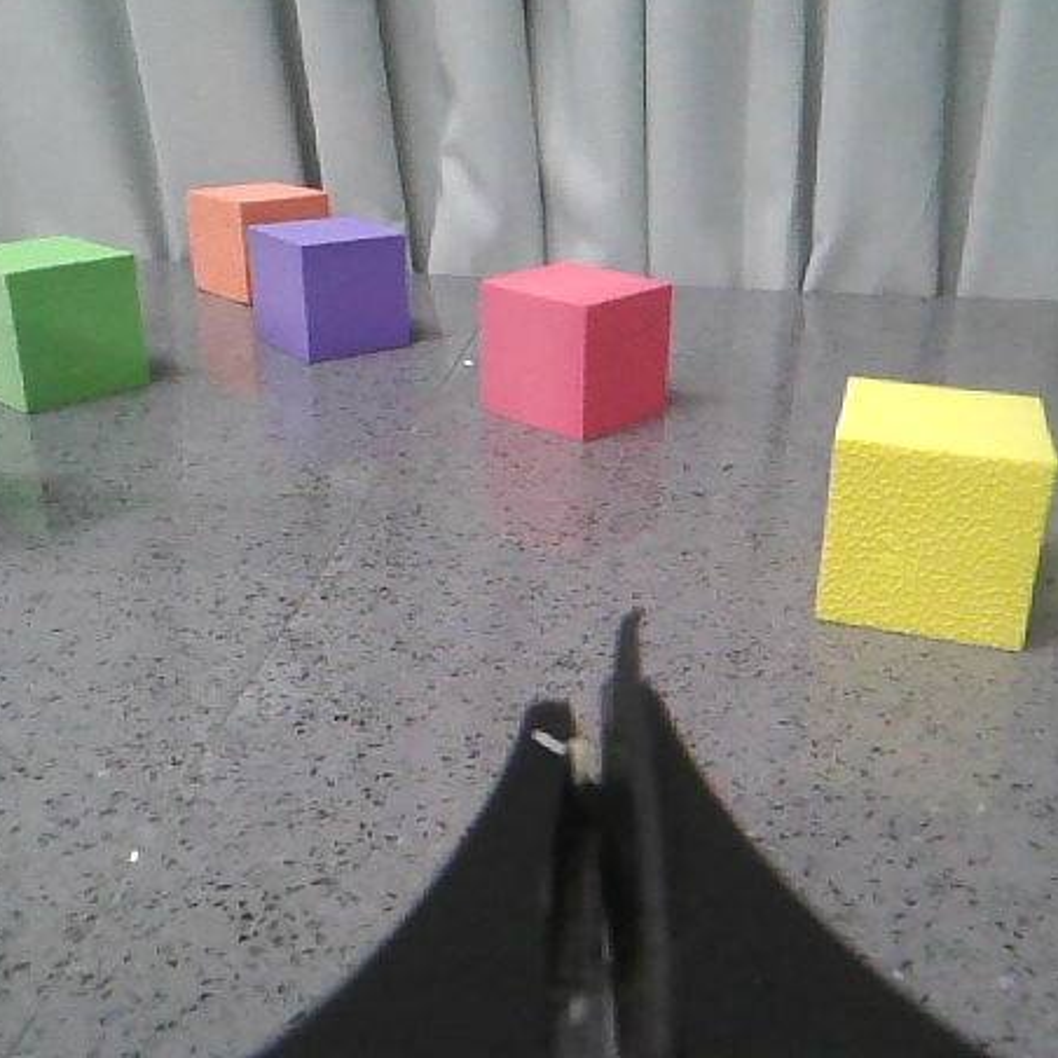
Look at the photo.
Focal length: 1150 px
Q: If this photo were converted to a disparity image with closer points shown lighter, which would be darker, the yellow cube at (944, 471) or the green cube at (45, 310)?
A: The green cube.
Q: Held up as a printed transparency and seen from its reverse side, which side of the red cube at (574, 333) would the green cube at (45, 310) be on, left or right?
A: Right.
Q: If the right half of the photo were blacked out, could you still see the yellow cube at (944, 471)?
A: No.
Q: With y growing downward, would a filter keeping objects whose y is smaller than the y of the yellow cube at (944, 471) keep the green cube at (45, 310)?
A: Yes.
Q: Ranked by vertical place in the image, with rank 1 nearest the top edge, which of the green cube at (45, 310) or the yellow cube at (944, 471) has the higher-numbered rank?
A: The yellow cube.
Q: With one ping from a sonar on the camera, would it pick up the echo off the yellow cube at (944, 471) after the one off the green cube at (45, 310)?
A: No.
